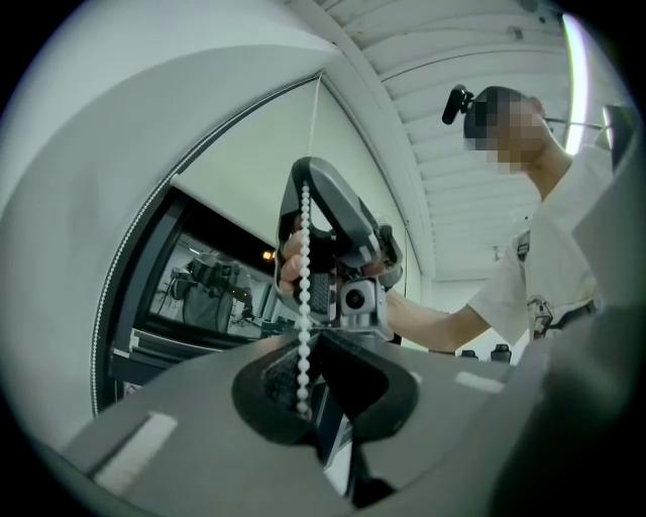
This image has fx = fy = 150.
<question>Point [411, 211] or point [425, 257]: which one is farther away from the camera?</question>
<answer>Point [425, 257].</answer>
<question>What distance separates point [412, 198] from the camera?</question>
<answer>About 1.32 metres.</answer>
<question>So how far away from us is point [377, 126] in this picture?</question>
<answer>About 0.82 metres.</answer>
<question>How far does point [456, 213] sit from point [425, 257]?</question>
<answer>About 0.91 metres.</answer>
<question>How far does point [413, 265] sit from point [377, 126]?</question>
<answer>About 1.69 metres.</answer>
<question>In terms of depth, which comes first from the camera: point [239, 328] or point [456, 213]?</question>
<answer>Point [239, 328].</answer>
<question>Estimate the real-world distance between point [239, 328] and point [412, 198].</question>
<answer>About 1.66 metres.</answer>
